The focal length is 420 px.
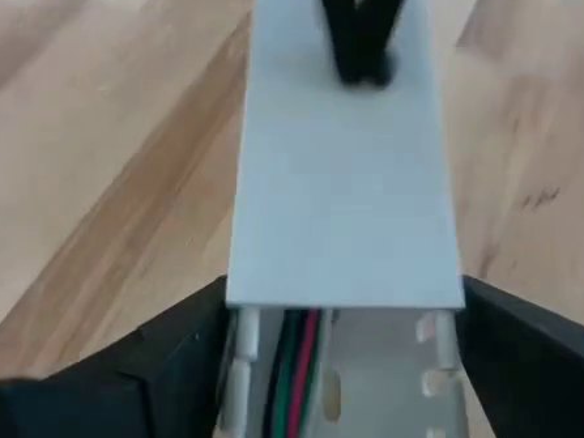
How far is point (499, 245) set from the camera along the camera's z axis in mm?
161

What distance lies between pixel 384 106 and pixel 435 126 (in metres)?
0.01

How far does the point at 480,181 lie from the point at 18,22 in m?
0.23

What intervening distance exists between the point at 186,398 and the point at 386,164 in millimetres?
67

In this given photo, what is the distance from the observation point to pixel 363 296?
0.289 feet

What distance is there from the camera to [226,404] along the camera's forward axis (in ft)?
0.28

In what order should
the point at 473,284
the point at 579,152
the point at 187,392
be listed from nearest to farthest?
the point at 187,392
the point at 473,284
the point at 579,152

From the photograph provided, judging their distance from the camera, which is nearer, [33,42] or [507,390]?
[507,390]

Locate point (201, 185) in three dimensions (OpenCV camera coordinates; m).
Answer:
(-0.036, -0.014, 0.173)

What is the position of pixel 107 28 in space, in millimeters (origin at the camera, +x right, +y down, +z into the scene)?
(-90, -94, 212)

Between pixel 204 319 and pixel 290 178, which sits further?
pixel 290 178

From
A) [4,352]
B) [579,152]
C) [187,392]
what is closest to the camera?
[187,392]

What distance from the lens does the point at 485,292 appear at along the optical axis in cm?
9.2

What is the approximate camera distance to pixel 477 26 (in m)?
0.21

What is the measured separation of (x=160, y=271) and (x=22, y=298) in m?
0.05

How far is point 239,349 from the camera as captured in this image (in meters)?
0.09

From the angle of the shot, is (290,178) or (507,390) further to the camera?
(290,178)

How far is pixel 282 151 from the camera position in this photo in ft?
0.34

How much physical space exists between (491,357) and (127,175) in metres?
0.15

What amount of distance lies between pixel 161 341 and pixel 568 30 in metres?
0.25

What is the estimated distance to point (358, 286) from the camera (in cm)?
8.9

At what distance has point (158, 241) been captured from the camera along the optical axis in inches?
6.36

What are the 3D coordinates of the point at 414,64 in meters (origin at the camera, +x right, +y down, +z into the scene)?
(0.034, -0.043, 0.116)
